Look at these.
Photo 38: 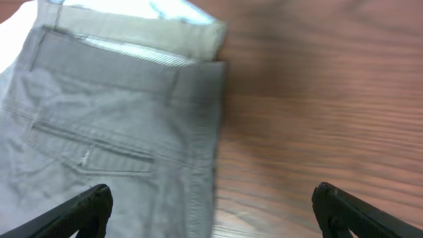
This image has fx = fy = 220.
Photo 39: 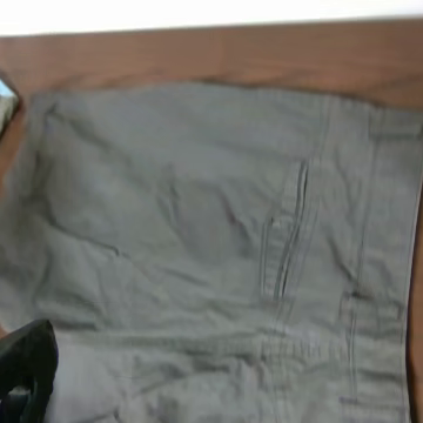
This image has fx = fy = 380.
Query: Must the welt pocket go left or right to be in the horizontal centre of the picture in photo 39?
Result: left
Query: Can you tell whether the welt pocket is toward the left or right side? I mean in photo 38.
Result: left
